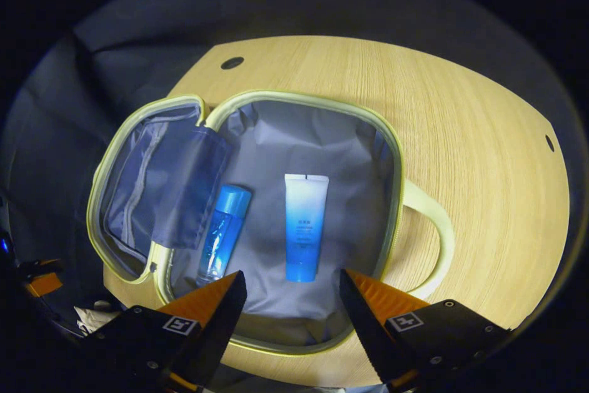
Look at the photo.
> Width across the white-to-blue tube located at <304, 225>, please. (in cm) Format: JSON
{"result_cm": 3.7}
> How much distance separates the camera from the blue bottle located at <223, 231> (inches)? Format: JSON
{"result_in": 8.4}
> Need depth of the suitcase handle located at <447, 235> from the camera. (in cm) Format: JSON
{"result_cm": 12.4}
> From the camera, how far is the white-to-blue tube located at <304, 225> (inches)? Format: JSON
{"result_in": 7.9}
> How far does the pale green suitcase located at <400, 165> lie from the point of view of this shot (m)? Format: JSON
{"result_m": 0.153}
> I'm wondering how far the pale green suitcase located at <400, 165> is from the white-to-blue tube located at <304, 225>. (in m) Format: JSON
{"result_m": 0.112}
